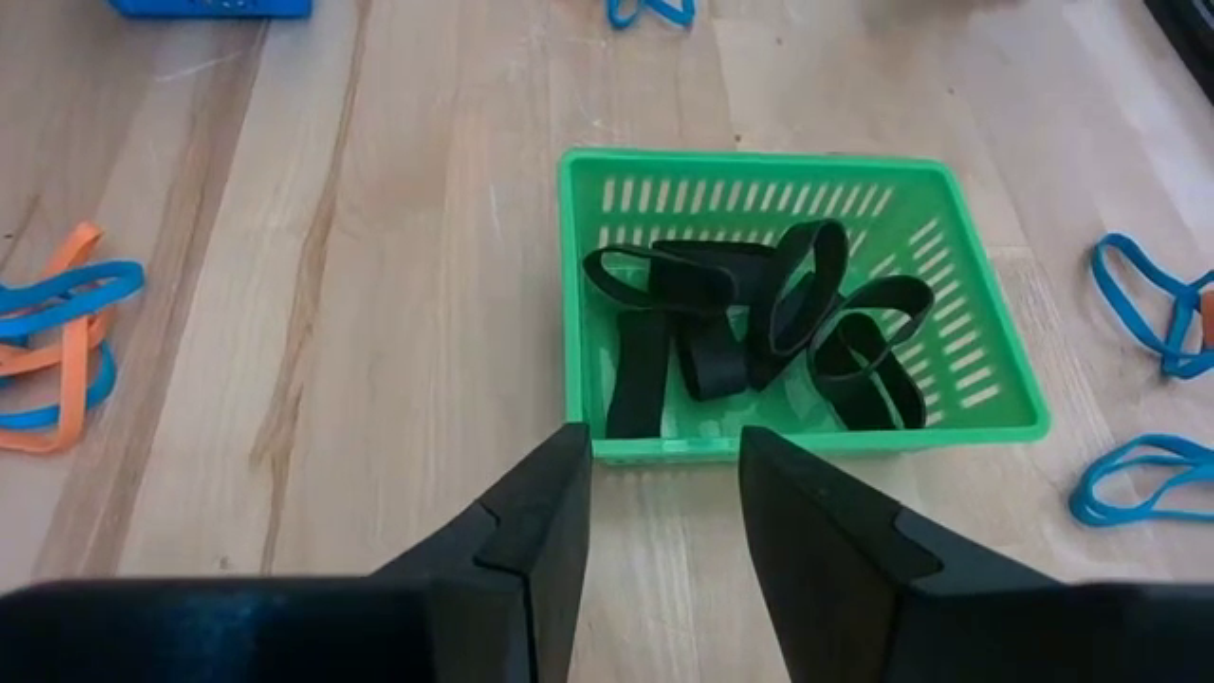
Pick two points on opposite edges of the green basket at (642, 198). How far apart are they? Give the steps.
Actual size ≈ 14.9 cm
Edge pixels: (563, 308), (997, 295)
Size in the image = √((997 - 563)² + (308 - 295)²) = 434 px
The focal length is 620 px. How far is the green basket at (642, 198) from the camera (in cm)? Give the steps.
Depth = focal length × actual size / size in the image = 620 × 14.9 / 434 = 21.3 cm
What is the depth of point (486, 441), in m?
0.225
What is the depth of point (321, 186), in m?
0.267
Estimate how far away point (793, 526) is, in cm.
8.1
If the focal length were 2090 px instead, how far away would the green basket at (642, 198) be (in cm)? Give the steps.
Depth = focal length × actual size / size in the image = 2090 × 14.9 / 434 = 71.8 cm
